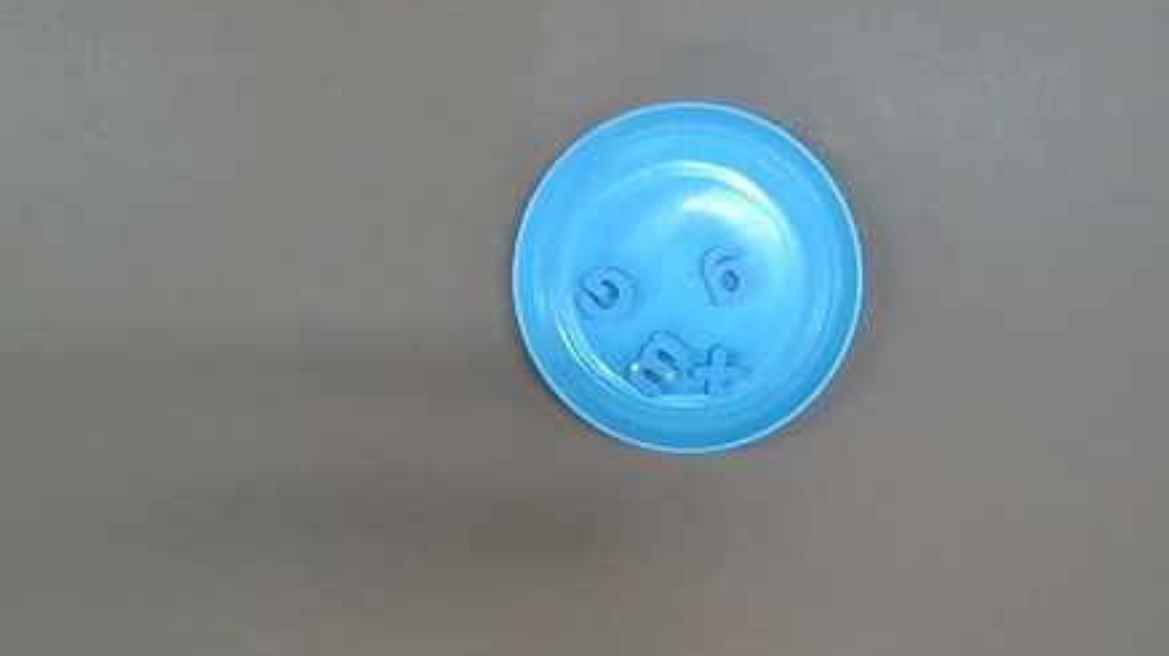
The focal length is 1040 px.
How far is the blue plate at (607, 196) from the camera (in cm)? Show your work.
Physical span ≈ 19.8 cm
Opposite edges: (688, 102), (688, 452)
Span in pixels = 452 − 102 = 350 px
Depth = focal length × physical span / span in pixels = 1040 × 19.8 / 350 = 58.8 cm
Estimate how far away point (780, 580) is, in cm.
64.0
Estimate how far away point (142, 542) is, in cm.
64.5
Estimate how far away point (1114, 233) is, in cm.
59.6
